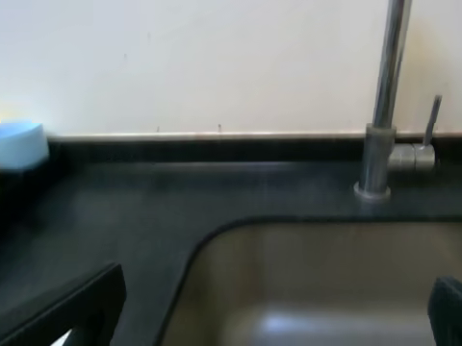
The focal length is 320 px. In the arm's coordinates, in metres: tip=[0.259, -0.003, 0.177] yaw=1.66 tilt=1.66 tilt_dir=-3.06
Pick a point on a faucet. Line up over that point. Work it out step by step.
Faucet: at (385, 96)
Going straight down, the gripper lands: below the image
Gap right in the image ≈ 0.094 m
Gap up in the image ≈ 0.267 m
Image right, in the arm's axes = (cos(yaw), sin(yaw)) = (cos(1.66), sin(1.66)) = (-0.089, 0.996)
Image up, in the arm's axes = (-sin(yaw), cos(yaw)) = (-0.996, -0.089)
Move = gap right × image right + gap up × image up = 0.094 × (-0.089, 0.996) + 0.267 × (-0.996, -0.089) = (-0.274, 0.070) m
New position = tip + move = (0.259, -0.003) + (-0.274, 0.070) = (-0.015, 0.067) m
Length of the move = √((-0.274)² + 0.070²) = 0.283 m
Lined up to begin with (within 0.02 m)? 0.283 ≥ 0.02, so no
